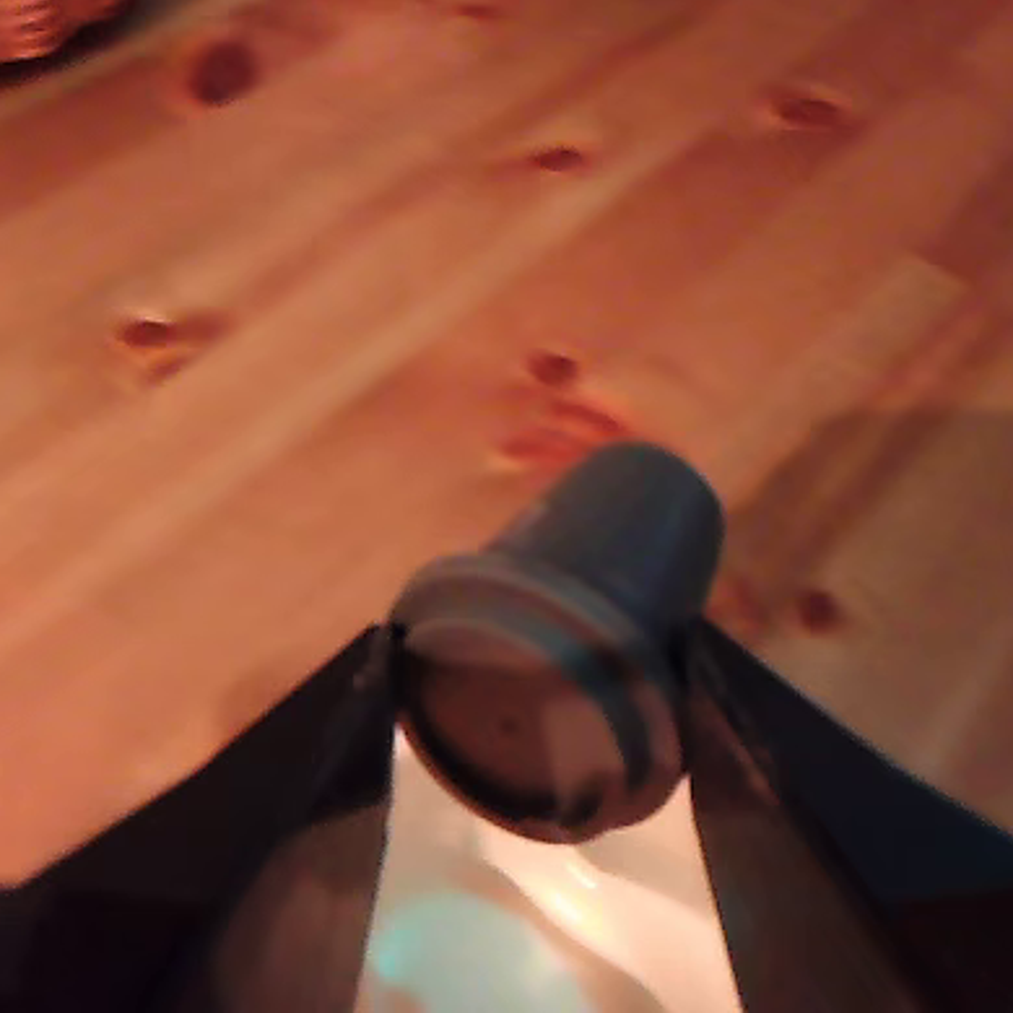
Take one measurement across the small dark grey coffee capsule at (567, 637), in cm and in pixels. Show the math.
True size ≈ 3.1 cm
Endpoints: (394, 609), (683, 657)
Size in pixels = sqrt((683 - 394)^2 + (657 - 609)^2) = 293 px
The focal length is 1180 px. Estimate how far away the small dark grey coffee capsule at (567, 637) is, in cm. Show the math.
Distance from the camera = focal length * true size / size in pixels = 1180 * 3.1 / 293 = 12.5 cm
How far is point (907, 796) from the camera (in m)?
0.091
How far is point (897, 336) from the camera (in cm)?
38.8
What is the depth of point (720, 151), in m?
0.445
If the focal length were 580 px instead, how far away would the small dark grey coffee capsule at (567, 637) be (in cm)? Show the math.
Distance from the camera = focal length * true size / size in pixels = 580 * 3.1 / 293 = 6.1 cm
